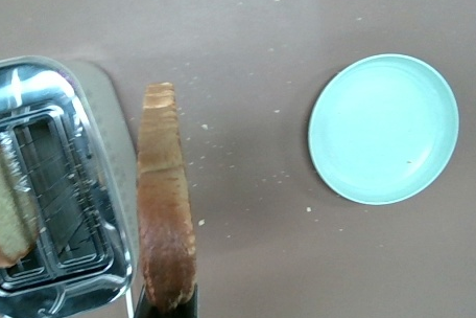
Q: After exchanging the two side halves of this picture, would the left half contain the blue plate located at <384, 121>?
A: yes
Q: Which image direction, left or right, takes a centred tool toward the blue plate located at <384, 121>?
A: right
